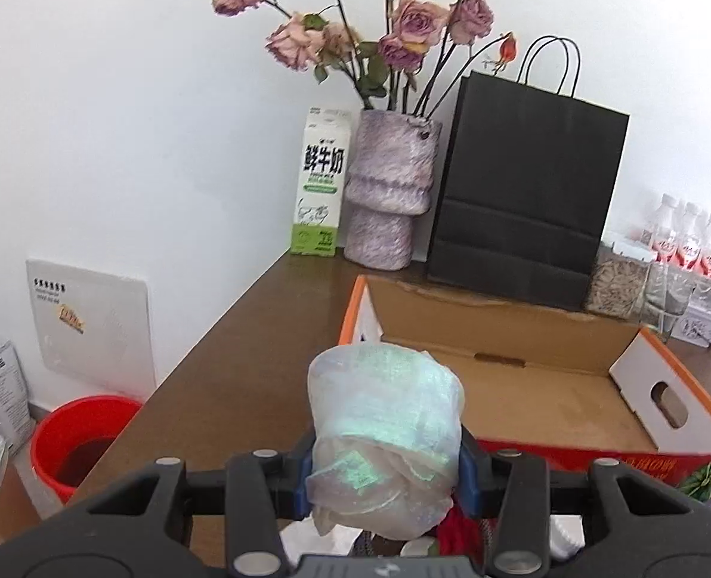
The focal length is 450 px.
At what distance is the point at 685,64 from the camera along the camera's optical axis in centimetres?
56.3

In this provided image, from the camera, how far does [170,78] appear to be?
2.417 ft

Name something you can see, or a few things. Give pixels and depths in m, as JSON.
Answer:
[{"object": "open cardboard box", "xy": [511, 396], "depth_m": 0.400}]

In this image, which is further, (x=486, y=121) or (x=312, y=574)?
(x=486, y=121)

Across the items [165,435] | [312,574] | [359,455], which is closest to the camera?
[312,574]

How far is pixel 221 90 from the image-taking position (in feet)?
2.41

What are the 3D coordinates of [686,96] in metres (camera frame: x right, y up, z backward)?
(0.583, 0.367, -0.585)

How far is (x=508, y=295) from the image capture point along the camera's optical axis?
0.66 metres

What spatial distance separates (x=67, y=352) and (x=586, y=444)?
3.926 ft

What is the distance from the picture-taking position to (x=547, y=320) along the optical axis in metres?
0.44

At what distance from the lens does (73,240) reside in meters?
0.90

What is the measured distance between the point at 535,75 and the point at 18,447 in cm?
163.8

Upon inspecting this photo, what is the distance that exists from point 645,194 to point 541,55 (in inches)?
12.06

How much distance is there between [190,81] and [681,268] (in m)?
0.96

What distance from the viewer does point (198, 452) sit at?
11.28 inches

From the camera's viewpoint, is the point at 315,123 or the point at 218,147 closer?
the point at 315,123

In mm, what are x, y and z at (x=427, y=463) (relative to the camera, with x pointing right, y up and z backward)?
(18, -45, -108)

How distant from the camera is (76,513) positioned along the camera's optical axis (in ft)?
0.21
